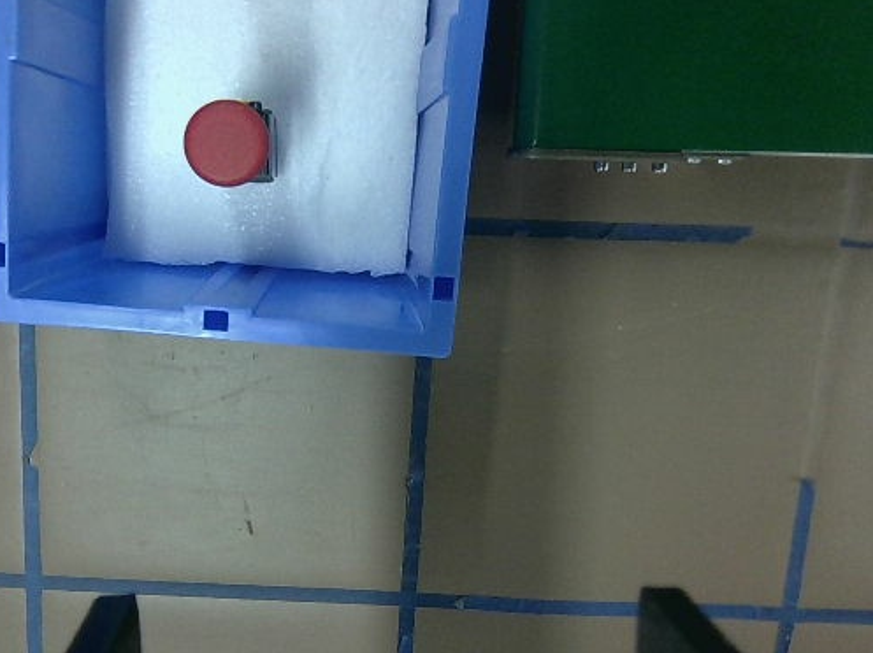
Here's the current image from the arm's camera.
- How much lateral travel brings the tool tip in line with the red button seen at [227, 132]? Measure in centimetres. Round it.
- 5 centimetres left
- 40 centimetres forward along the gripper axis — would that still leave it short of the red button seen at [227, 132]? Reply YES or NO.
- NO
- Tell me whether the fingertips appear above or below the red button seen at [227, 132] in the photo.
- below
